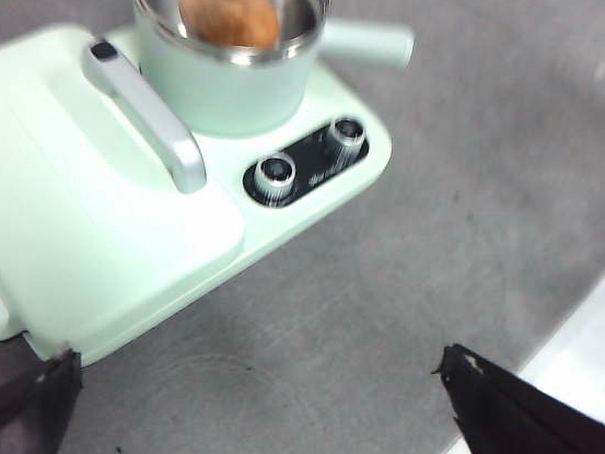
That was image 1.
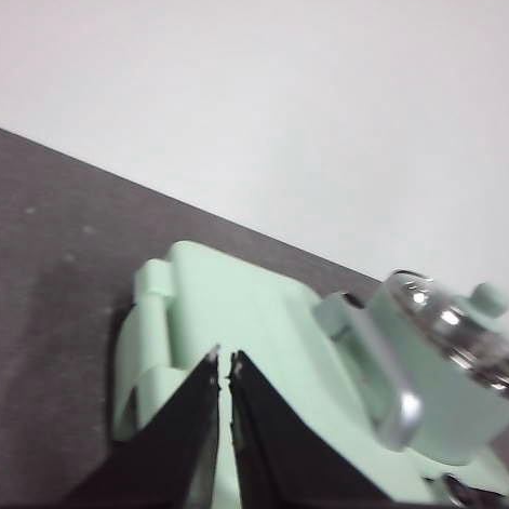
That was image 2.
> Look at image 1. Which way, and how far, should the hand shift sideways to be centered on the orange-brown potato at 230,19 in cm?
left 2.7 centimetres
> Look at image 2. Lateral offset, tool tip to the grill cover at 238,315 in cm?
right 0.9 centimetres
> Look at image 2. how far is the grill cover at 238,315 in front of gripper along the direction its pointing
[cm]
approximately 23.1 centimetres
